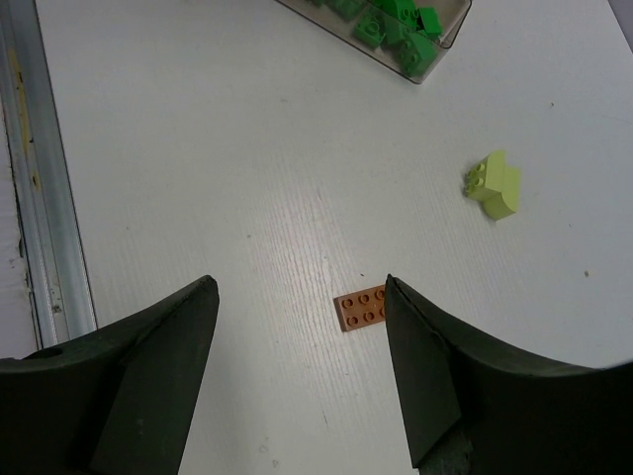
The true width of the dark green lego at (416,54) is 4.1 cm.
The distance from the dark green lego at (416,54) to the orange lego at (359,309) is 26.4 cm.
